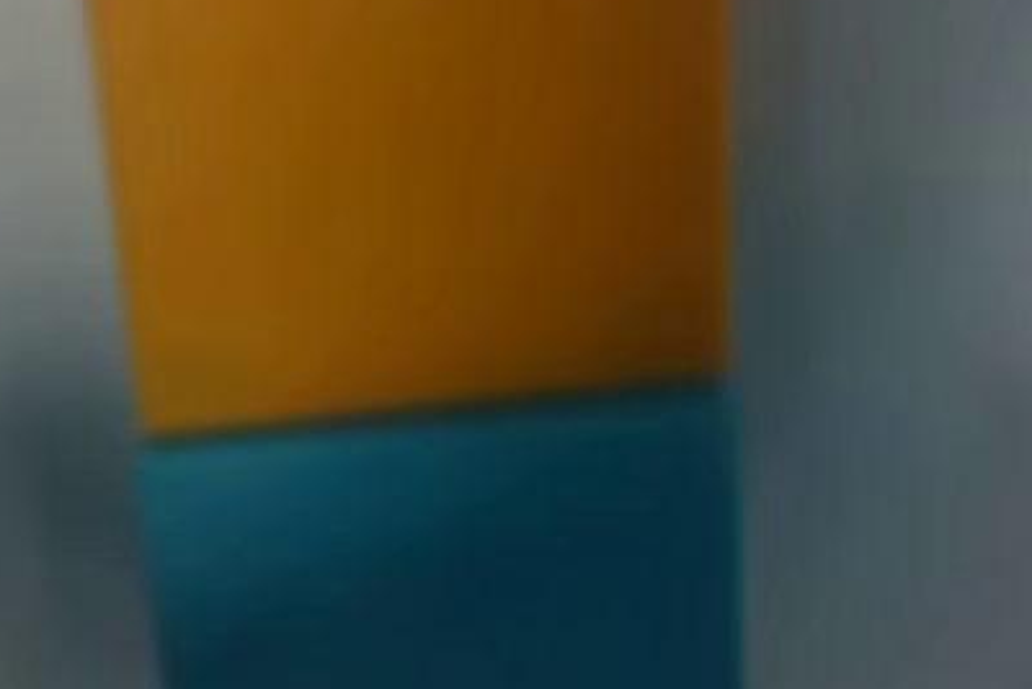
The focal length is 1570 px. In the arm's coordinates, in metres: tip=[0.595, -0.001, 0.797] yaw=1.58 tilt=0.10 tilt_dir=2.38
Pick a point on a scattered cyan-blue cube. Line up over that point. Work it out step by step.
Scattered cyan-blue cube: at (439, 607)
Spot straight below the gripper: (450, 598)
Gap right in the picture: about -0.001 m
Gap up in the picture: about -0.001 m
Picture right, in the arm's axes = (cos(yaw), sin(yaw)) = (cos(1.58), sin(1.58)) = (-0.009, 1.000)
Picture up, in the arm's axes = (-sin(yaw), cos(yaw)) = (-1.000, -0.009)
Move = gap right * picture right + gap up * picture up = -0.001 * (-0.009, 1.000) + (-0.001) * (-1.000, -0.009) = (0.001, -0.001) m
Target = tip + move = (0.595, -0.001) + (0.001, -0.001) = (0.596, -0.002) m
Length of the move = sqrt(0.001^2 + (-0.001)^2) = 0.001 m
Lined up before moving (within 0.02 m)? 0.001 < 0.02, so yes
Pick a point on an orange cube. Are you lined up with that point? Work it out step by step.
Orange cube: at (401, 81)
Spot straight below the gripper: (450, 598)
Gap right in the picture: about -0.004 m
Gap up in the picture: about 0.039 m
Picture right, in the arm's axes = (cos(yaw), sin(yaw)) = (cos(1.58), sin(1.58)) = (-0.009, 1.000)
Picture up, in the arm's axes = (-sin(yaw), cos(yaw)) = (-1.000, -0.009)
Move = gap right * picture right + gap up * picture up = -0.004 * (-0.009, 1.000) + 0.039 * (-1.000, -0.009) = (-0.039, -0.004) m
Target = tip + move = (0.595, -0.001) + (-0.039, -0.004) = (0.556, -0.005) m
Length of the move = sqrt((-0.039)^2 + (-0.004)^2) = 0.039 m
Lined up (within 0.02 m)? 0.039 >= 0.02, so no
